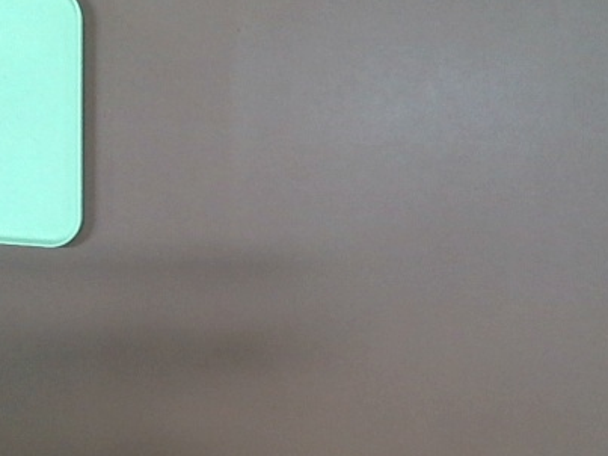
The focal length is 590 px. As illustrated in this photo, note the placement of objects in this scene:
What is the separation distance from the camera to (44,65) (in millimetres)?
609

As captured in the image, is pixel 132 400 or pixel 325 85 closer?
pixel 325 85

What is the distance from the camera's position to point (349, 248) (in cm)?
61.3

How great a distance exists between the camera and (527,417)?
62.1 cm

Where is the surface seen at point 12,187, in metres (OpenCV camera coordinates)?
(-0.309, -0.042, 0.622)

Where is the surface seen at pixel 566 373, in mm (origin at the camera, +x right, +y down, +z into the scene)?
(283, 157, 614)

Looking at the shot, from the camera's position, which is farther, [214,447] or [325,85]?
[214,447]

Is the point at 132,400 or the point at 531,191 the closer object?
the point at 531,191

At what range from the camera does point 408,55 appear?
23.31 inches

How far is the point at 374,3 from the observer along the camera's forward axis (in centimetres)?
58.9

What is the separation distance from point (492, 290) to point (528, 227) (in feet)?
0.245

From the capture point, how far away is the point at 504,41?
586mm

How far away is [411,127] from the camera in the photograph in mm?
599

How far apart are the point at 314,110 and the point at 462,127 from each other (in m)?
0.150

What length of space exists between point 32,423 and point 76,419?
52 mm

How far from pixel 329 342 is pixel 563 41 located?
382 millimetres

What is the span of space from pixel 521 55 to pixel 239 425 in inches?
19.14

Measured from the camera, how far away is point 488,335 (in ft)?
2.017

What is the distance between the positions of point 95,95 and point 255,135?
0.170 metres

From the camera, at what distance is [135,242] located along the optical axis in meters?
0.624

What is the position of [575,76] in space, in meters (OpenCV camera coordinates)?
(0.268, -0.149, 0.586)
